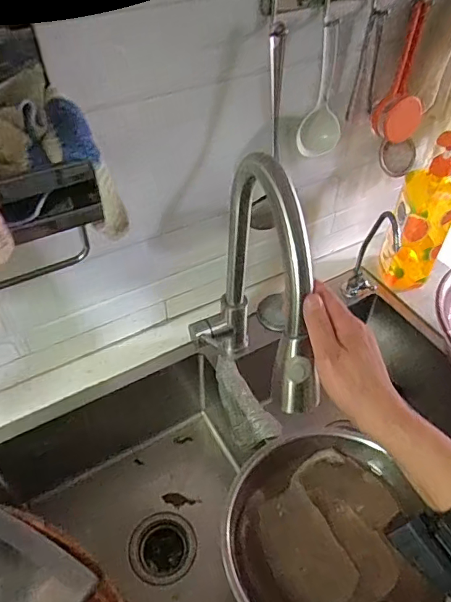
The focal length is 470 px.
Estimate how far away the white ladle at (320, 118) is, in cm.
62.8
